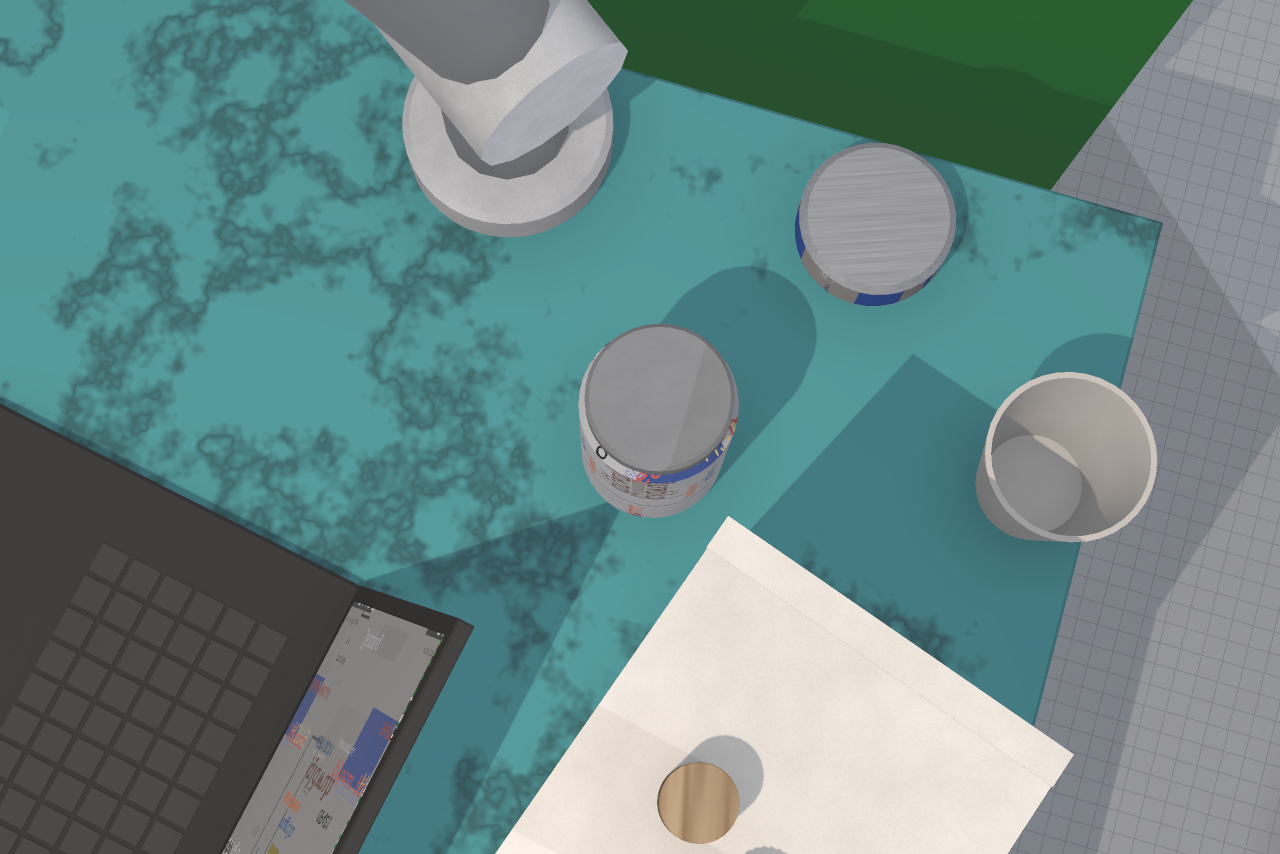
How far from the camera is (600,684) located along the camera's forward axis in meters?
1.090

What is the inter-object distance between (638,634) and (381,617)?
155mm

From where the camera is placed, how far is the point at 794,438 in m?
1.115

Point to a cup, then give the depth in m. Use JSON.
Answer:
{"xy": [1066, 460], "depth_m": 1.111}

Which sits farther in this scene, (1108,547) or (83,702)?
(1108,547)

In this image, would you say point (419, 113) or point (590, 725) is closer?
point (590, 725)

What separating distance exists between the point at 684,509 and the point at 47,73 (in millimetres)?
432

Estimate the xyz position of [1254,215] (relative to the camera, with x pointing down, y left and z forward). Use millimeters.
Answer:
(-187, -543, 1807)

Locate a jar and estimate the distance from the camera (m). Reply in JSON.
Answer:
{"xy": [656, 419], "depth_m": 0.960}

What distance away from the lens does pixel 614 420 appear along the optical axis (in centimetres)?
95.9

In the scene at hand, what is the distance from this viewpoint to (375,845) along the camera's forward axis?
42.25 inches

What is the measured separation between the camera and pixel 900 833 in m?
0.775

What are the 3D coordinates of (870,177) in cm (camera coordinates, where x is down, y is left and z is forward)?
(-13.5, -12.4, 110.5)

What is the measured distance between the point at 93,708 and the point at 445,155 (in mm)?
347

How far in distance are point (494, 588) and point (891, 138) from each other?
2.491 feet

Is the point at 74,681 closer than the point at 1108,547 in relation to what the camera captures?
Yes

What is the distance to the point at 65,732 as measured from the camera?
106.8cm

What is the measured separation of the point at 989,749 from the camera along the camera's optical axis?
2.562ft

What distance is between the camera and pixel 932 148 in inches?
67.43
